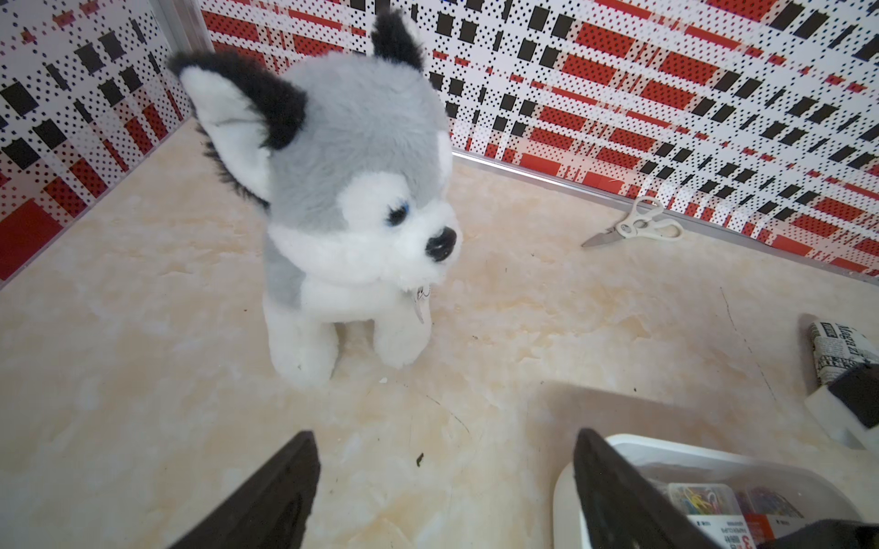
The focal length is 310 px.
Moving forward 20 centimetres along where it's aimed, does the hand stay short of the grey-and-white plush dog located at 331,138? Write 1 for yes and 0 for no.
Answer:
0
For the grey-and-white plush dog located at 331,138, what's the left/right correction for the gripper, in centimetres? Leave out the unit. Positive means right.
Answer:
-4.4
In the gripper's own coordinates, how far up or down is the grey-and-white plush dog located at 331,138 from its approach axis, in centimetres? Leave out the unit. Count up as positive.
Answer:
7.7
